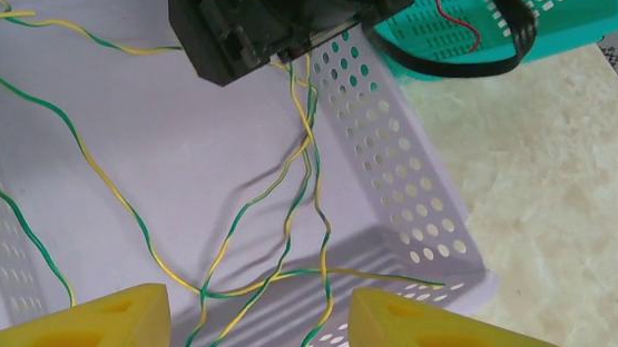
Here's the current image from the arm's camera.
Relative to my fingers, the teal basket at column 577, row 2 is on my right.
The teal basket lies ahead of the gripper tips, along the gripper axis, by 32.6 cm.
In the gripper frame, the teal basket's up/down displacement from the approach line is 2.1 cm up.
